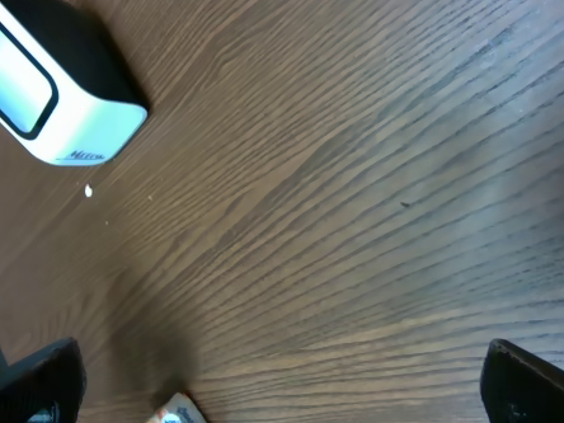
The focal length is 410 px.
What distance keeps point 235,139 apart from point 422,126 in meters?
0.129

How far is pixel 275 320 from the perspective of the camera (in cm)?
31.3

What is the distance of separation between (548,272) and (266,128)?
0.182 meters

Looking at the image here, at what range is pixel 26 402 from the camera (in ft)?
0.243

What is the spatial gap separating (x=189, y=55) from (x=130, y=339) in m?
0.294

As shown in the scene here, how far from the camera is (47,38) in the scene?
0.920ft

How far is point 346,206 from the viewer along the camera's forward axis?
0.845 feet

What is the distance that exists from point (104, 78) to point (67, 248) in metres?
0.228

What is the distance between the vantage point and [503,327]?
0.224 m

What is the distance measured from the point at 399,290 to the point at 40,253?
0.433 meters

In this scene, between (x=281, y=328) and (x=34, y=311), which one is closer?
(x=281, y=328)

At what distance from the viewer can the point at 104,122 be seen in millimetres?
310

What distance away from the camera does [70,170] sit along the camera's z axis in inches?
16.25

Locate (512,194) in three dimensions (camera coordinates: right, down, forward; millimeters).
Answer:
(116, -8, 206)

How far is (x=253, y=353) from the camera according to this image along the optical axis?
33.4 cm

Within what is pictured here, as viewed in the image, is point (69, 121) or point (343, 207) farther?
point (69, 121)

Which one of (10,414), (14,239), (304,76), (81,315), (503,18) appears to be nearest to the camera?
(10,414)

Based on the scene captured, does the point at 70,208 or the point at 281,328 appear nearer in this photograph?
the point at 281,328

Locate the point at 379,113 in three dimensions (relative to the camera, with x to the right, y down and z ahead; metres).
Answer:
(0.055, -0.055, 0.233)

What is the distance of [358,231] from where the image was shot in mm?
257

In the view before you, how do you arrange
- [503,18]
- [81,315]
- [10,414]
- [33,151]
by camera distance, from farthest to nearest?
[81,315]
[33,151]
[503,18]
[10,414]

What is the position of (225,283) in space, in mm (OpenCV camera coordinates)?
(-45, 58, 332)

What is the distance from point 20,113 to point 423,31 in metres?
0.285
